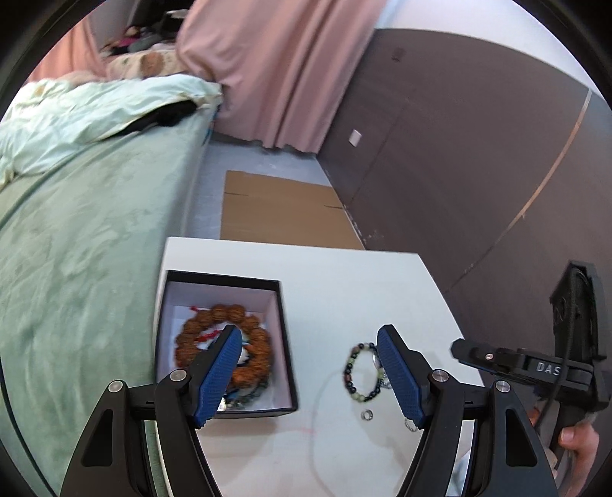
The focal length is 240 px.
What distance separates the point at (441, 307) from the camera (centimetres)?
approx. 35.8 cm
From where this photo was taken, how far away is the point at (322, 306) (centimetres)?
approx. 28.5 cm
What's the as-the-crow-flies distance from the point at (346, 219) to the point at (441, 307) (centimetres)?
approx. 96.4 cm
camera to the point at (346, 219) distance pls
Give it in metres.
approx. 1.264 m
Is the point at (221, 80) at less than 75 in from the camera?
yep
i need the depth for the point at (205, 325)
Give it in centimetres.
approx. 19.8 cm
